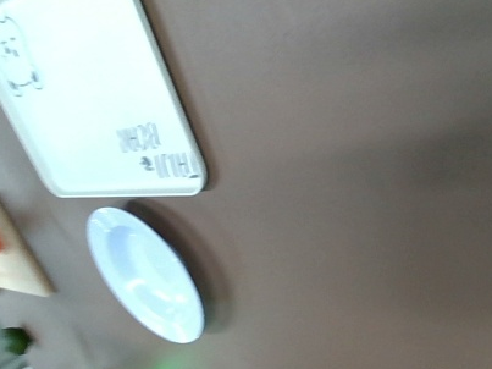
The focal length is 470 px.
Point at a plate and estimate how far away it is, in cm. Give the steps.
Position in the image: (145, 274)
Edges: (93, 212), (198, 337)
Size in pixels = √((198 - 93)² + (337 - 212)²) = 163 px
Real size ≈ 22.0 cm
Depth = focal length × real size / size in pixels = 470 × 22.0 / 163 = 63.4 cm
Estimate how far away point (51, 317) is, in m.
1.10
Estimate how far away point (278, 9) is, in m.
0.36
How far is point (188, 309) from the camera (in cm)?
63.5
